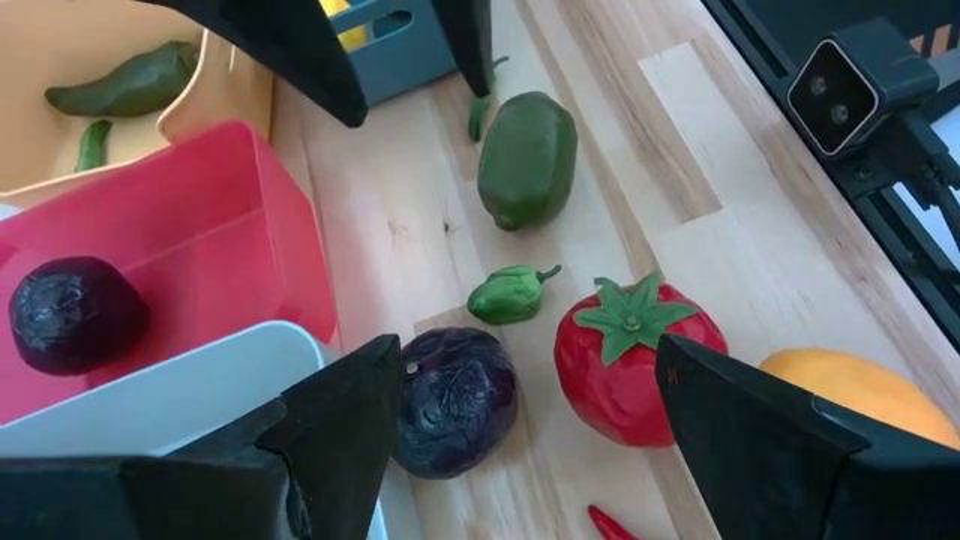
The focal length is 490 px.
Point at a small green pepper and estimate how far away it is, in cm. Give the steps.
Pixel: (510, 293)
Opposite edges: (514, 266), (514, 323)
Span in the image = 323 − 266 = 57 px
Actual span ≈ 2.9 cm
Depth = focal length × actual span / span in the image = 490 × 2.9 / 57 = 24.9 cm
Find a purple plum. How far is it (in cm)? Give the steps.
Pixel: (456, 398)
Opposite edges: (450, 477), (465, 327)
Span in the image = √((465 − 450)² + (477 − 327)²) = 151 px
Actual span ≈ 6.2 cm
Depth = focal length × actual span / span in the image = 490 × 6.2 / 151 = 20.1 cm
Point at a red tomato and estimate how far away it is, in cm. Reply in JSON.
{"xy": [638, 360], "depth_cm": 17.7}
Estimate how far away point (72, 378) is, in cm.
29.2
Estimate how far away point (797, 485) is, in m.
0.065
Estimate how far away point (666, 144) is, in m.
0.274
